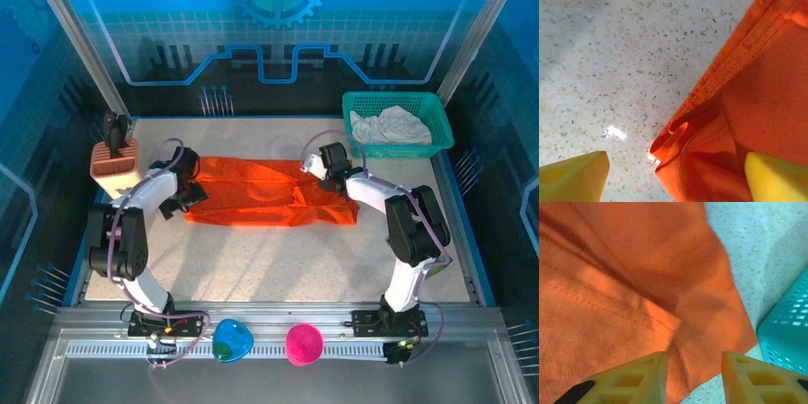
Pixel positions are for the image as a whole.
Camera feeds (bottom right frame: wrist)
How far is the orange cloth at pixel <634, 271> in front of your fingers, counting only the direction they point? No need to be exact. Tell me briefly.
Roughly 5cm.

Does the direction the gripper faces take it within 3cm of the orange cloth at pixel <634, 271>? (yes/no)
no

